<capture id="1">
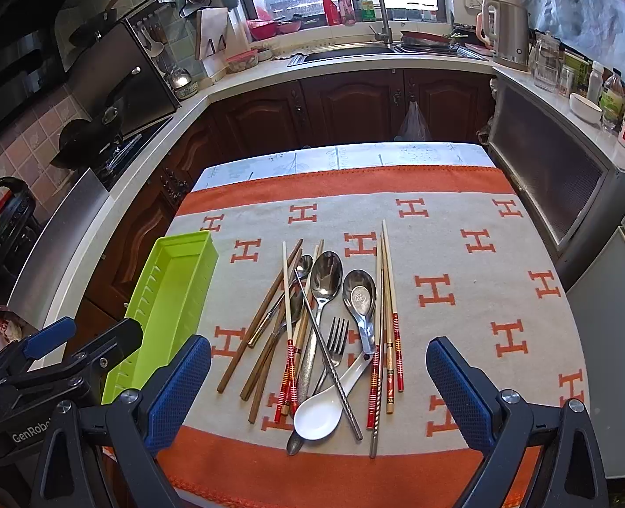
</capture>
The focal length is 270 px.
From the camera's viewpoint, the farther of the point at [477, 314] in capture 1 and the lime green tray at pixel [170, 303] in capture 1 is the lime green tray at pixel [170, 303] in capture 1.
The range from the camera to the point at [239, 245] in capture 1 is 42.7 cm.
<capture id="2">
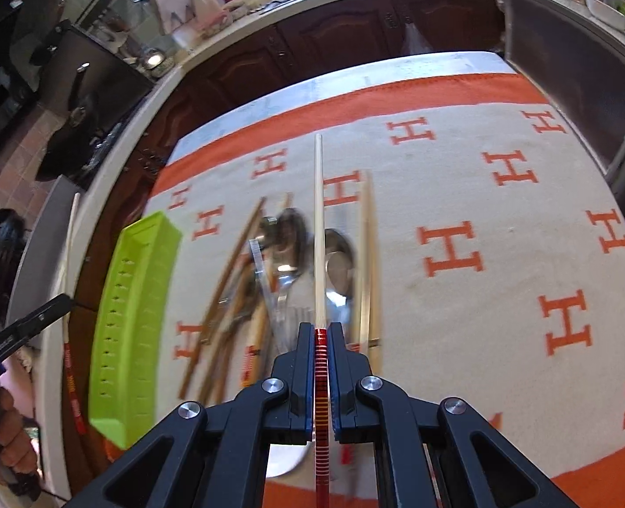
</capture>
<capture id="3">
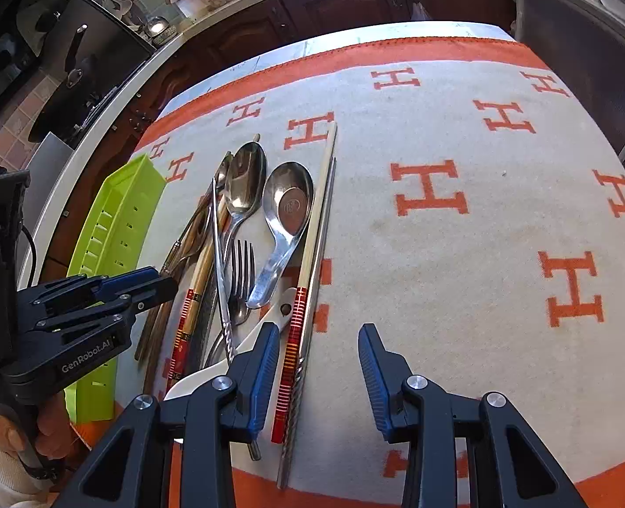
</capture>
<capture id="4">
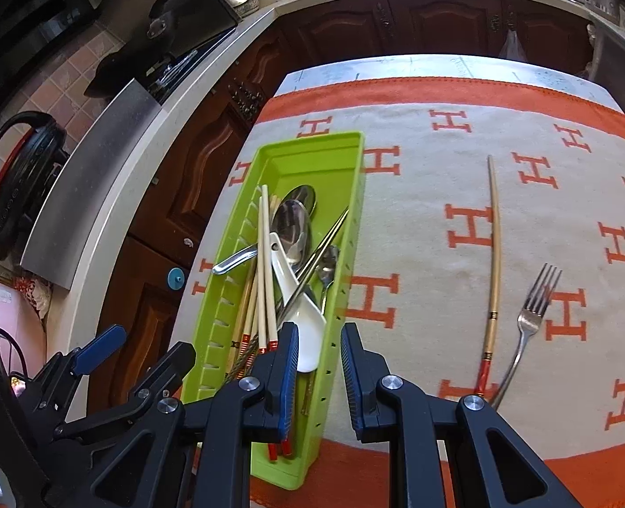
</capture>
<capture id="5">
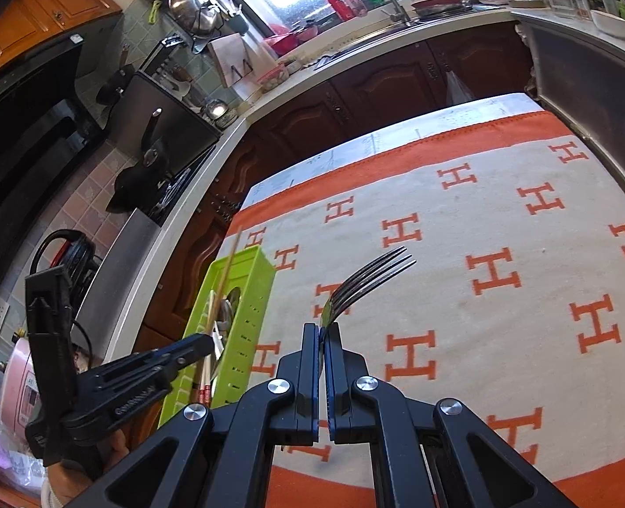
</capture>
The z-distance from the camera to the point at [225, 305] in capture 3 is 16.7 cm.
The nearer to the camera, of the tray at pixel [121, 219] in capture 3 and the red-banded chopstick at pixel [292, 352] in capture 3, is the red-banded chopstick.
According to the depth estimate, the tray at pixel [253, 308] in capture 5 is 33.7 cm from the camera.
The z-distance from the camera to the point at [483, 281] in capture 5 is 21.2 cm.
